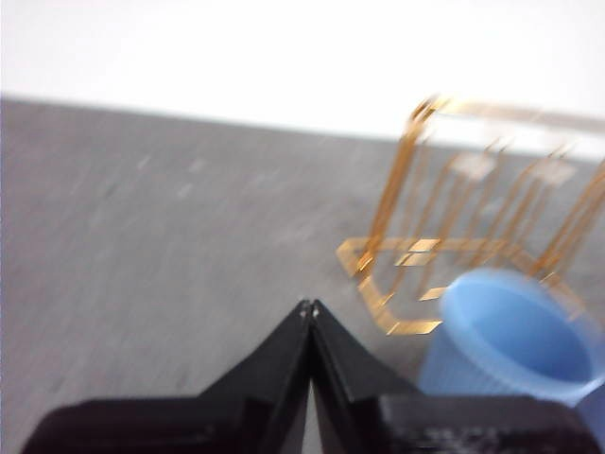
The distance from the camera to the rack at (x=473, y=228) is 22.6 in.
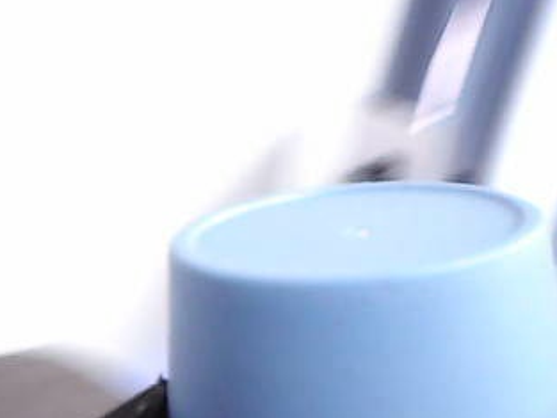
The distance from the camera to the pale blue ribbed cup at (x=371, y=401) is 3.8 in.
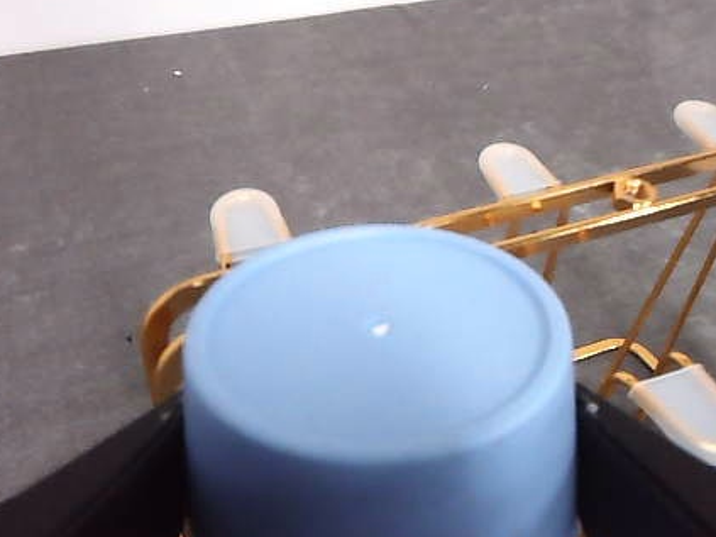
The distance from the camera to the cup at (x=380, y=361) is 3.8 in.
